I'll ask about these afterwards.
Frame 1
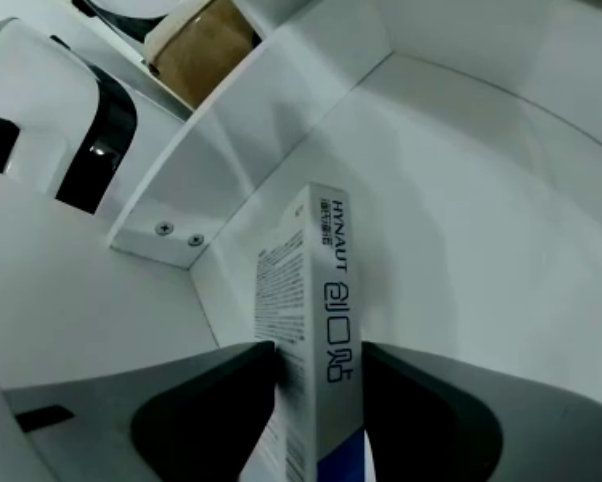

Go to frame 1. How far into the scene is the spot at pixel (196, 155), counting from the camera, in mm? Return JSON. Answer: {"value_mm": 158}
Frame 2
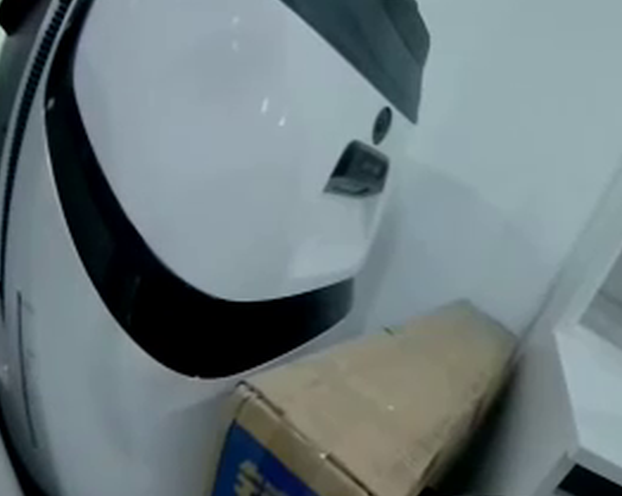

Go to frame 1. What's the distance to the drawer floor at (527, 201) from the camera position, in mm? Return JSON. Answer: {"value_mm": 100}
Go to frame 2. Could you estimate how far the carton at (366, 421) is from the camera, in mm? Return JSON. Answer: {"value_mm": 270}
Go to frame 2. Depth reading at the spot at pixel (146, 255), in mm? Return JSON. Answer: {"value_mm": 377}
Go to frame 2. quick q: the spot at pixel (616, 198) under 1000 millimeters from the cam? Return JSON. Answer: {"value": true}
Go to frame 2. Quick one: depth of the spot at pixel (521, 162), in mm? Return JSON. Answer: {"value_mm": 711}
